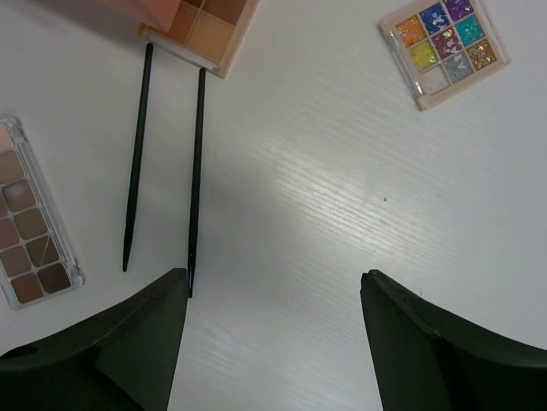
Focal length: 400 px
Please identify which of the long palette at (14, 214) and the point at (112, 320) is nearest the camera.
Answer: I'd say the point at (112, 320).
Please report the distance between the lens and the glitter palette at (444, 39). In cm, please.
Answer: About 28.2cm.
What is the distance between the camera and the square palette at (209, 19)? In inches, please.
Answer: Roughly 10.8in from the viewpoint.
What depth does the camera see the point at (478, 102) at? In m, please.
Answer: Looks like 0.287m.
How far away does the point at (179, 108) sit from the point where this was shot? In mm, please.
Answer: Depth: 282mm.
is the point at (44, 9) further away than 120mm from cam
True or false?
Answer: true
